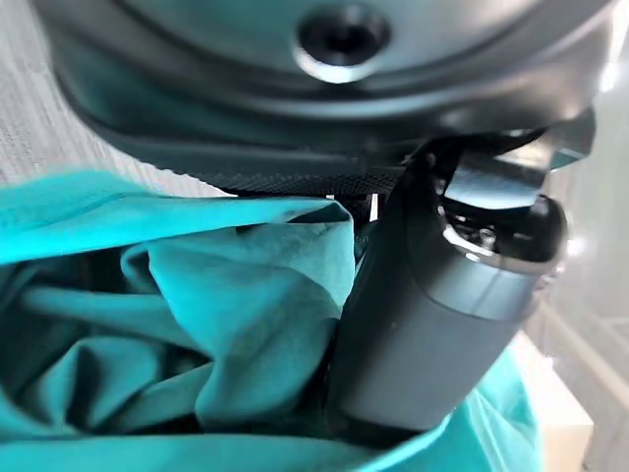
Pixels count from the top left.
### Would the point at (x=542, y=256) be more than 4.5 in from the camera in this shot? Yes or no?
No.

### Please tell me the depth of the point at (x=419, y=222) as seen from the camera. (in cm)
Roughly 6.4 cm.

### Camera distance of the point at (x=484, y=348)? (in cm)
Close to 6.9 cm.

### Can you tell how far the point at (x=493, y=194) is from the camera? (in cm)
The depth is 6.2 cm.

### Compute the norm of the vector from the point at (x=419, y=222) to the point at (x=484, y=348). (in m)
About 0.033 m, straight-line.

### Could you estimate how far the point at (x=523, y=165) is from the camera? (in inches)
Its depth is about 2.4 in.

